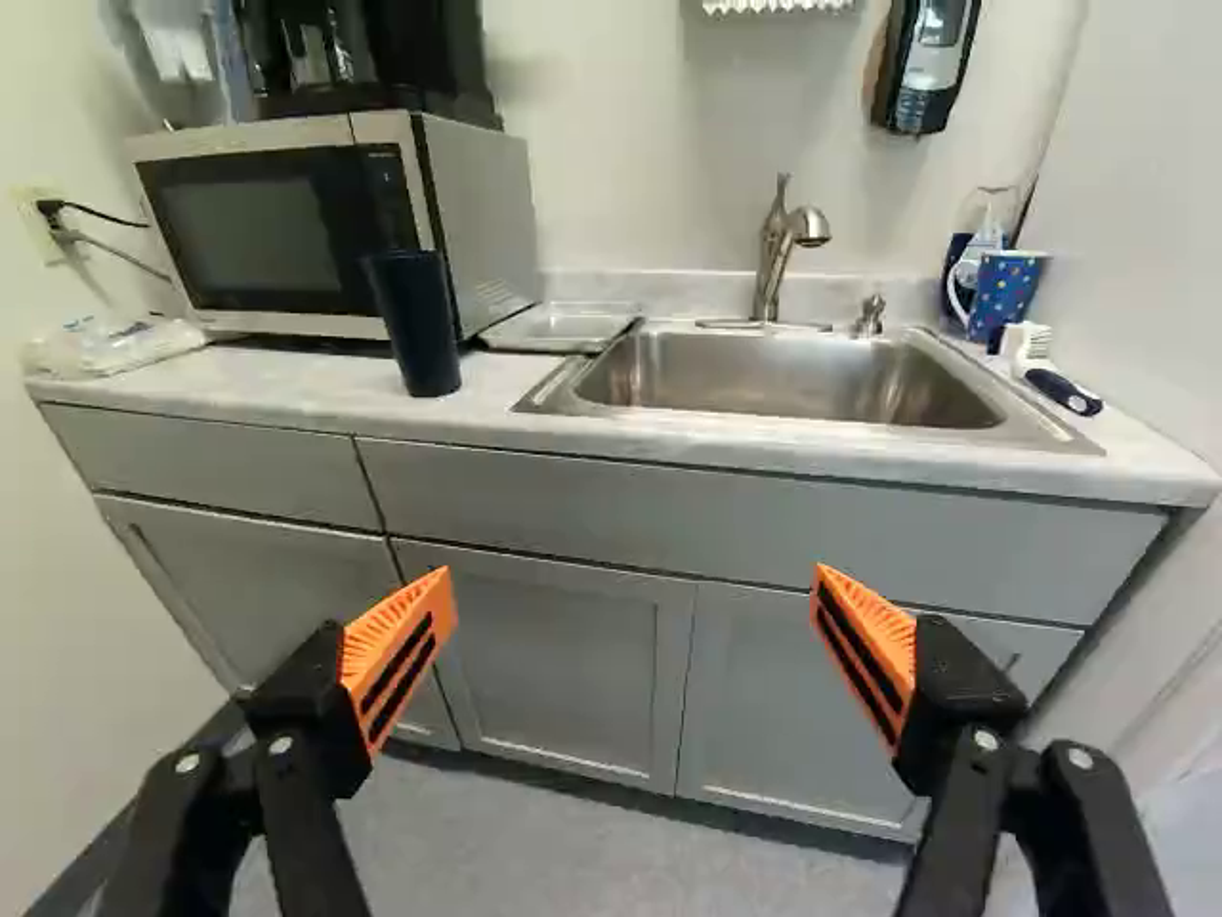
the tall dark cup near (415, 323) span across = 7.5 cm.
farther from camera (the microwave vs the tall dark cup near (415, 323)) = The microwave.
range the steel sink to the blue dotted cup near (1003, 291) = 34.3 cm.
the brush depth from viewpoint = 56.4 cm.
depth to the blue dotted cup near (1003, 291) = 72.5 cm.
